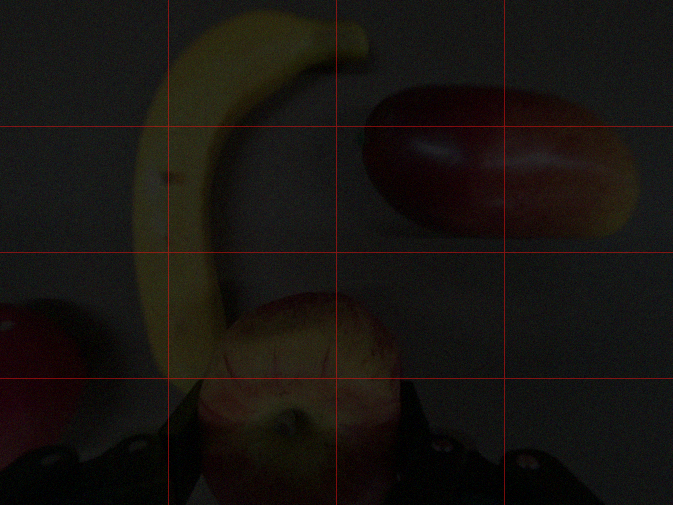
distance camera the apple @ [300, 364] 12.4 centimeters
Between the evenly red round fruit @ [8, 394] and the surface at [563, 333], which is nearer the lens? the evenly red round fruit @ [8, 394]
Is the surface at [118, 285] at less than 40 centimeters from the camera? yep
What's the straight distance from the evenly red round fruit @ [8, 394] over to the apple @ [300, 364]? 13.3 centimeters
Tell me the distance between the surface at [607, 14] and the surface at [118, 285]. 28.6 centimeters
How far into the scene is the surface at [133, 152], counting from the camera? 22.6 centimeters
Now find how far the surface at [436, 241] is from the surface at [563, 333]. 8.3 centimeters
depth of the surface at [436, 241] 23.0 centimeters
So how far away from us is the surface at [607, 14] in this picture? 22.4 centimeters
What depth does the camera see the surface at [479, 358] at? 23.4 centimeters
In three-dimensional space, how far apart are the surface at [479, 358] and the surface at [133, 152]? 20.9 centimeters
